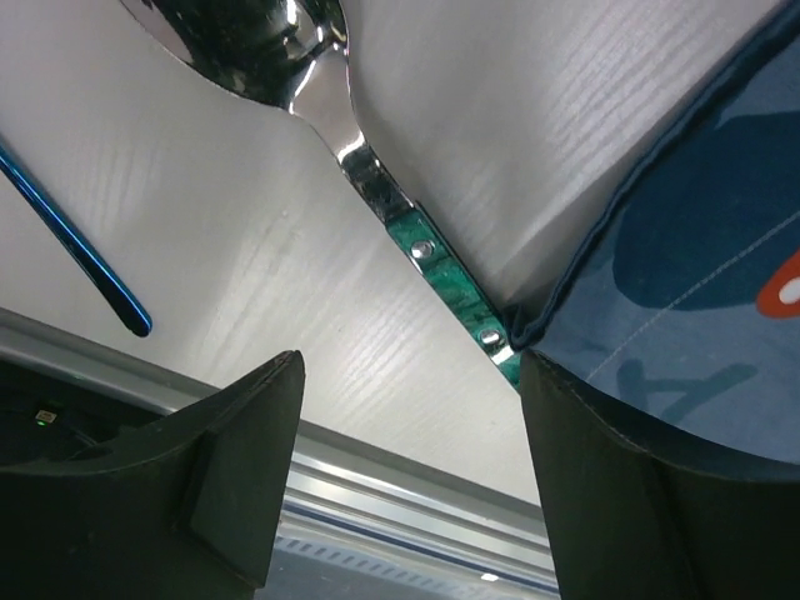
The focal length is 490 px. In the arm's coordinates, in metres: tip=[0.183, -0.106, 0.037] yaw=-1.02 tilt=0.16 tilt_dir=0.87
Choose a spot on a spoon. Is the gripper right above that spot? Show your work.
Spoon: at (276, 53)
Spot straight below the gripper: (414, 294)
Offset right in the image: about -0.032 m
Offset up in the image: about 0.081 m
Image right, in the arm's axes = (cos(yaw), sin(yaw)) = (cos(-1.02), sin(-1.02)) = (0.523, -0.852)
Image up, in the arm's axes = (-sin(yaw), cos(yaw)) = (0.852, 0.523)
Move = offset right * image right + offset up * image up = -0.032 * (0.523, -0.852) + 0.081 * (0.852, 0.523) = (0.052, 0.070) m
Goal = tip + move = (0.183, -0.106) + (0.052, 0.070) = (0.235, -0.036) m
Length of the move = sqrt(0.052^2 + 0.070^2) = 0.087 m
Lined up (within 0.02 m)? 0.087 >= 0.02, so no
